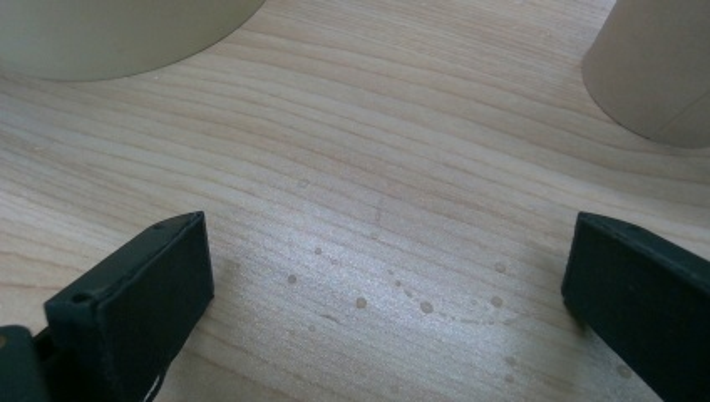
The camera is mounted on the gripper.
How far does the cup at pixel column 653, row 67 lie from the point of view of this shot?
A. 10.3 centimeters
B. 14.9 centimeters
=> A
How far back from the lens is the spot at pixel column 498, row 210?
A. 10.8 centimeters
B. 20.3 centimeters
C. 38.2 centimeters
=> A
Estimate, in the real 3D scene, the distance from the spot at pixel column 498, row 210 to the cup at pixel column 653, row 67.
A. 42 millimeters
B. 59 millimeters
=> B
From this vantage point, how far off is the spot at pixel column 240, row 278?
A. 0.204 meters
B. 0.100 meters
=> B
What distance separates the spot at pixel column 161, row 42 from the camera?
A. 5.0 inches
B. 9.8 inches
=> A
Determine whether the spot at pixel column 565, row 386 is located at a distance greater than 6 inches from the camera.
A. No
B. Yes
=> A
